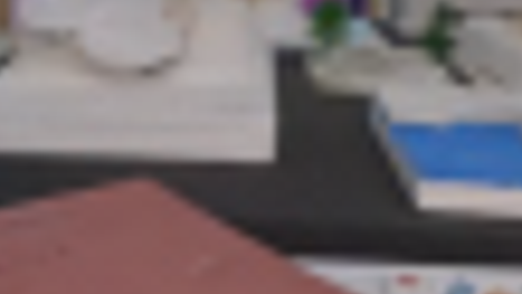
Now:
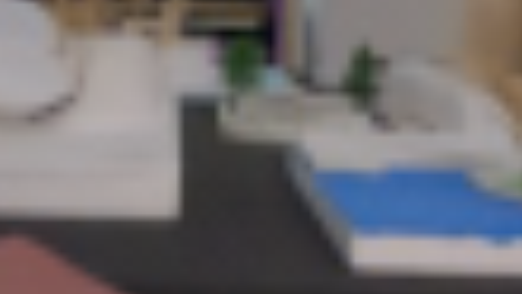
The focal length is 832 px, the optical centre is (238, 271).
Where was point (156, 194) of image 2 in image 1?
[255, 141]
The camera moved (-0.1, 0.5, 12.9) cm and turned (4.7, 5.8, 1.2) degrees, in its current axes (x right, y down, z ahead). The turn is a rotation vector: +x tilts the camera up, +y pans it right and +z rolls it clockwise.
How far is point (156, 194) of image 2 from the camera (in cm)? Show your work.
Same point in image 1: (255, 141)
Lens distortion: small
Corrected for the turn = (255, 141) rotated by (-4.7, -5.8, -1.2) degrees = (169, 210)
Parallax in y = 210 - 194 = 16 px
Pixels from centre = 210 - 271 = -61 px
Depth = (focal length * move down - pixels from centre * move ahead) / parallax = (832 * 0.5 - (-61) * 12.9) / 16 = (416 - (-786.9)) / 16 = 1202.9 / 16 = 75.2 cm
